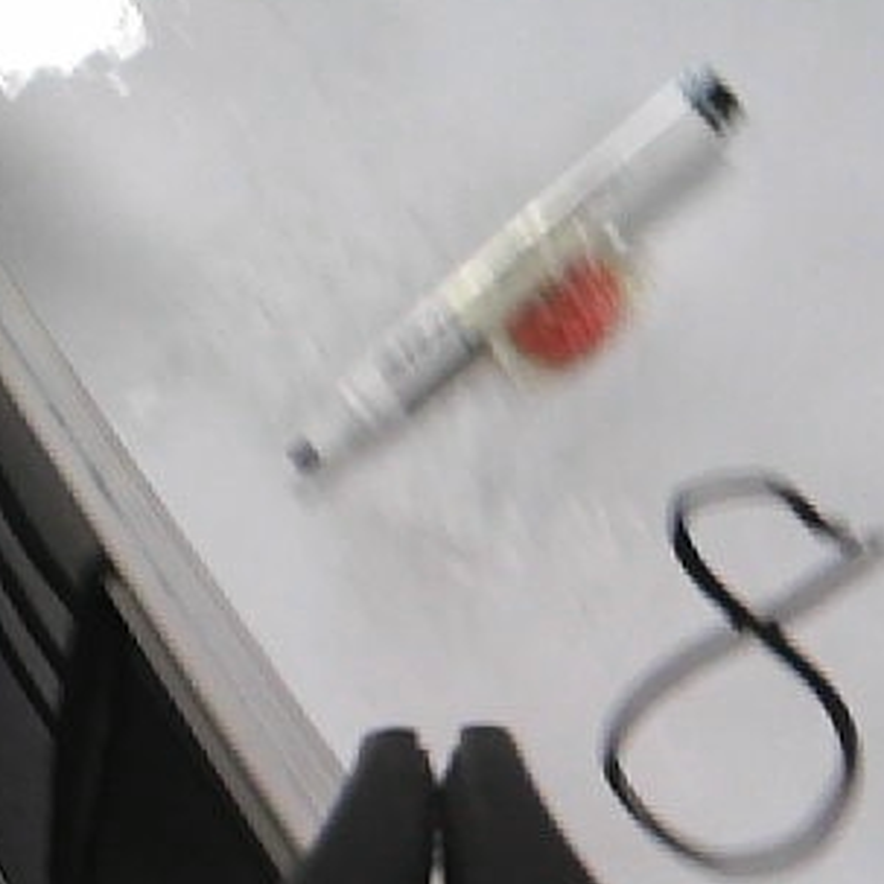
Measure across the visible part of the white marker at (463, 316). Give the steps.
Real size ≈ 14.2 cm
Edge pixels: (296, 462), (728, 87)
Size in the image = sqrt((728 - 296)^2 + (462 - 87)^2) = 572 px
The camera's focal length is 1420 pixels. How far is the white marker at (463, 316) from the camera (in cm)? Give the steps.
Depth = focal length * real size / size in the image = 1420 * 14.2 / 572 = 35.3 cm
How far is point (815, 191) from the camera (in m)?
0.320
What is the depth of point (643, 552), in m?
0.312
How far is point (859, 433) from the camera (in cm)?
29.6
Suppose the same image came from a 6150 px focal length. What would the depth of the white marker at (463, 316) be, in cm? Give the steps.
Depth = focal length * real size / size in the image = 6150 * 14.2 / 572 = 152.7 cm
